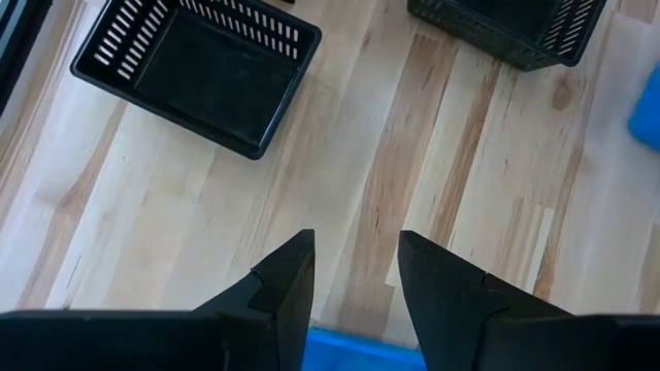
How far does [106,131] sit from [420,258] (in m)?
0.315

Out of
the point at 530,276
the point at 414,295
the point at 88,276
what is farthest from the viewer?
the point at 530,276

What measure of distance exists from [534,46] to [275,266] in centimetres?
30.1

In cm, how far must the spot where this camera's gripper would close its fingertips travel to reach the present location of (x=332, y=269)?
20.1

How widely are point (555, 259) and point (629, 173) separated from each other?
0.114 m

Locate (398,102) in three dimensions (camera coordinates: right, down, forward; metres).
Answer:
(0.062, -0.081, 0.315)

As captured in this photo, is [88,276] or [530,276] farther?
[530,276]

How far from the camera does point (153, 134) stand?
298mm

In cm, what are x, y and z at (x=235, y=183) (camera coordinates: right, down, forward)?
(-8.7, -0.4, 30.0)

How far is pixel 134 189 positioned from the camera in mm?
293

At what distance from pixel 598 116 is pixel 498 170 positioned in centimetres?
11.7

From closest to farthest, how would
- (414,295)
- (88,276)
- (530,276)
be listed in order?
1. (414,295)
2. (88,276)
3. (530,276)

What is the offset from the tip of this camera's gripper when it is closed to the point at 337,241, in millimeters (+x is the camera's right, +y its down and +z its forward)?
(-5, 29, 194)

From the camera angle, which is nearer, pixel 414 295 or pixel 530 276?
pixel 414 295

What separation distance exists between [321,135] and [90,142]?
0.674 feet

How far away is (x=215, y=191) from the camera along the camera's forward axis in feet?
0.977

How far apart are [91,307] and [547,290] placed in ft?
1.353

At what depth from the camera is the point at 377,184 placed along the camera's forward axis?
0.308 meters

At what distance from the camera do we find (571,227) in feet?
1.046

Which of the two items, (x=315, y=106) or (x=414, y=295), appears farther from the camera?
(x=315, y=106)

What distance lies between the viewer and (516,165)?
319mm

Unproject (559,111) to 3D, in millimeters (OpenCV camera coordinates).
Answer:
(222, -75, 323)

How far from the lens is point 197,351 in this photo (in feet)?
0.114

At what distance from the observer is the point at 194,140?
0.984 feet

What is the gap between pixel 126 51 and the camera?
0.914 ft

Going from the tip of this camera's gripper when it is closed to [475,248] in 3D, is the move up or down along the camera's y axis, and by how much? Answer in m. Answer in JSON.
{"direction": "down", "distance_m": 0.038}

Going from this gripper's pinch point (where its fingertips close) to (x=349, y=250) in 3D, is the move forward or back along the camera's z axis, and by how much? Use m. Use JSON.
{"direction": "forward", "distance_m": 0.194}
